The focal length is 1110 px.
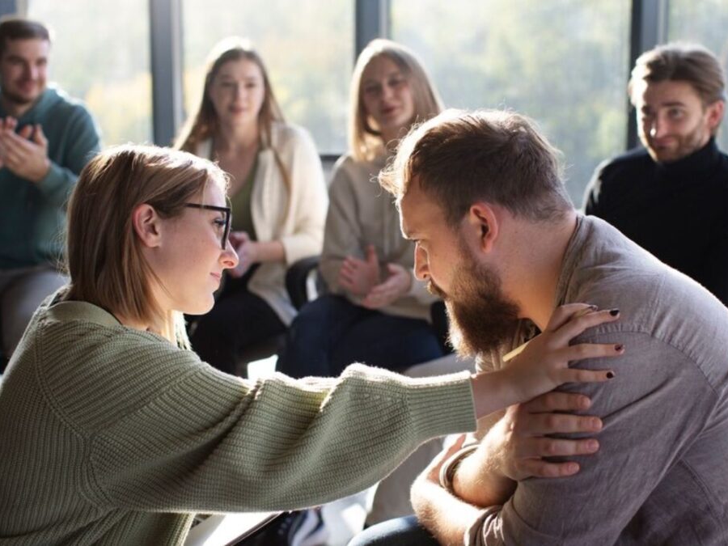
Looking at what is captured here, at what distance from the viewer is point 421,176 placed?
66.0 inches

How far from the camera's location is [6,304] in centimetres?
354

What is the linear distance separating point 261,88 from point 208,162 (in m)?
2.08

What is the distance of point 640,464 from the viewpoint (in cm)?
145

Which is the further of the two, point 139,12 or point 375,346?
point 139,12

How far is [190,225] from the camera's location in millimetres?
1774

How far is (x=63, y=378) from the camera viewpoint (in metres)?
1.56

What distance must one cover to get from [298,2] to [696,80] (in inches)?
88.1

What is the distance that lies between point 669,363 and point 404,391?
1.18 ft

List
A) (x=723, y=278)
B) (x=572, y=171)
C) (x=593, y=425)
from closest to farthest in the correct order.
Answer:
(x=593, y=425), (x=723, y=278), (x=572, y=171)

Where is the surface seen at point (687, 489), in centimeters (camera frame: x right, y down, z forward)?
(44, 29, 150)

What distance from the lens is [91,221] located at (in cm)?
173

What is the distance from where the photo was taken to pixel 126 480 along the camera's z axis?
155cm

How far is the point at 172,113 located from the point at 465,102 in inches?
51.6

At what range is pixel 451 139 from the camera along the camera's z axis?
165 centimetres

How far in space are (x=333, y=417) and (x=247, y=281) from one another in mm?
2266

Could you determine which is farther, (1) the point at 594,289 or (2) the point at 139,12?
(2) the point at 139,12

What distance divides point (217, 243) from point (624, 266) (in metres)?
0.65

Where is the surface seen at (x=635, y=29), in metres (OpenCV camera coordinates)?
(1.07, -0.96, 4.40)

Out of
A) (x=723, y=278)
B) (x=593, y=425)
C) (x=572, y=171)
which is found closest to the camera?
(x=593, y=425)

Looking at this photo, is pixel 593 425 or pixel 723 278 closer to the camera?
pixel 593 425

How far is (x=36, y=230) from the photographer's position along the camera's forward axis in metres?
3.78

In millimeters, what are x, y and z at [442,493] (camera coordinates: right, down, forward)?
(131, 371, 1862)
